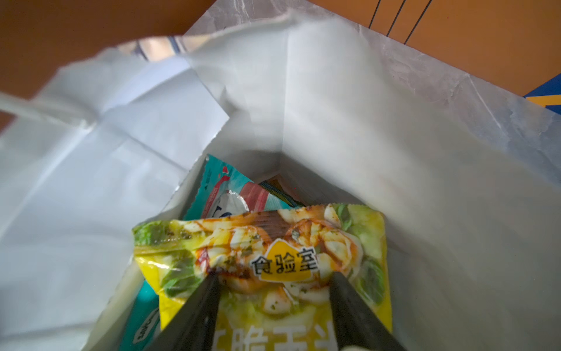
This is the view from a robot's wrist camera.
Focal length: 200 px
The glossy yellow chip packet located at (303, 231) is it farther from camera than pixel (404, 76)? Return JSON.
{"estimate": false}
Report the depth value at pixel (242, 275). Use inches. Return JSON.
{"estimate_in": 3.5}
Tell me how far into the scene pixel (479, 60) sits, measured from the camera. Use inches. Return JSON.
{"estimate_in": 12.8}
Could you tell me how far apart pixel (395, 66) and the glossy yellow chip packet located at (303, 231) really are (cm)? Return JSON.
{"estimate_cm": 39.9}
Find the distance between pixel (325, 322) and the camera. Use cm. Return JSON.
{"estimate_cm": 8.6}
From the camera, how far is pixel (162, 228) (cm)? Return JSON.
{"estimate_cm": 9.0}
